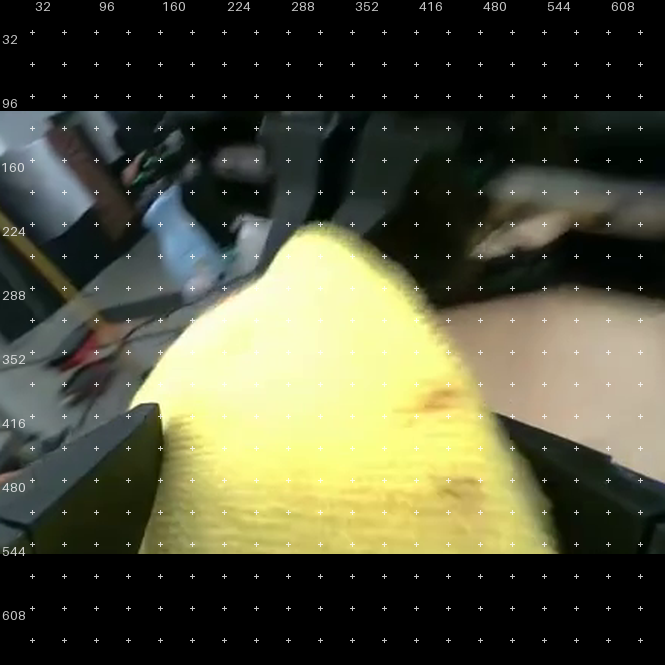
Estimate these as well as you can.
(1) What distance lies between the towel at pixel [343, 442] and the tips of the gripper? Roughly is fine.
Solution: 1 inch
